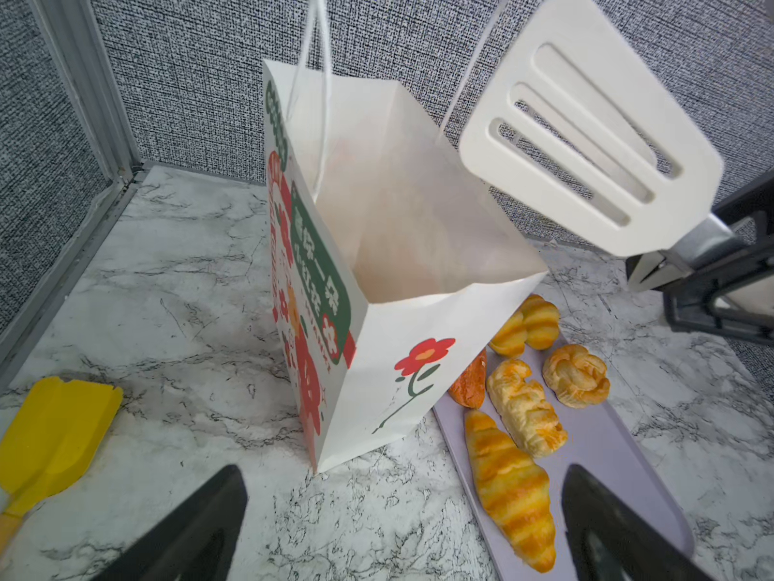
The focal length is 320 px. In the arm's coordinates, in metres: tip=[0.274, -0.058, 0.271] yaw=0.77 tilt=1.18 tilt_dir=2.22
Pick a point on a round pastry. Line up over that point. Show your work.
Round pastry: pixel (575, 370)
Going straight down, the gripper lands at: (315, 556)
Error right in the image: about 0.310 m
Error up in the image: about 0.189 m
Image right, in the arm's axes = (cos(yaw), sin(yaw)) = (cos(0.77), sin(0.77)) = (0.718, 0.696)
Image up, in the arm's axes = (-sin(yaw), cos(yaw)) = (-0.696, 0.718)
Move = error right * image right + error up * image up = 0.310 * (0.718, 0.696) + 0.189 * (-0.696, 0.718) = (0.091, 0.351) m
New position = tip + move = (0.274, -0.058) + (0.091, 0.351) = (0.365, 0.293) m
Distance to move = sqrt(0.091^2 + 0.351^2) = 0.363 m
Already lined up (within 0.02 m)? 0.363 >= 0.02, so no
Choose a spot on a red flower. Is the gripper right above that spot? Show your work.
Red flower: pixel (430, 349)
Going straight down, the gripper lands at: (315, 556)
Error right in the image: about 0.035 m
Error up in the image: about 0.079 m
Image right, in the arm's axes = (cos(yaw), sin(yaw)) = (cos(0.77), sin(0.77)) = (0.718, 0.696)
Image up, in the arm's axes = (-sin(yaw), cos(yaw)) = (-0.696, 0.718)
Move = error right * image right + error up * image up = 0.035 * (0.718, 0.696) + 0.079 * (-0.696, 0.718) = (-0.030, 0.081) m
New position = tip + move = (0.274, -0.058) + (-0.030, 0.081) = (0.244, 0.023) m
Distance to move = sqrt((-0.030)^2 + 0.081^2) = 0.086 m
Lined up (within 0.02 m)? 0.086 >= 0.02, so no
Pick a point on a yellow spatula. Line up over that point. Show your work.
Yellow spatula: pixel (49, 444)
Going straight down, the gripper lands at: (315, 556)
Error right in the image: about -0.233 m
Error up in the image: about 0.069 m
Image right, in the arm's axes = (cos(yaw), sin(yaw)) = (cos(0.77), sin(0.77)) = (0.718, 0.696)
Image up, in the arm's axes = (-sin(yaw), cos(yaw)) = (-0.696, 0.718)
Move = error right * image right + error up * image up = -0.233 * (0.718, 0.696) + 0.069 * (-0.696, 0.718) = (-0.215, -0.113) m
New position = tip + move = (0.274, -0.058) + (-0.215, -0.113) = (0.059, -0.171) m
Distance to move = sqrt((-0.215)^2 + (-0.113)^2) = 0.243 m
Already lined up (within 0.02 m)? 0.243 >= 0.02, so no
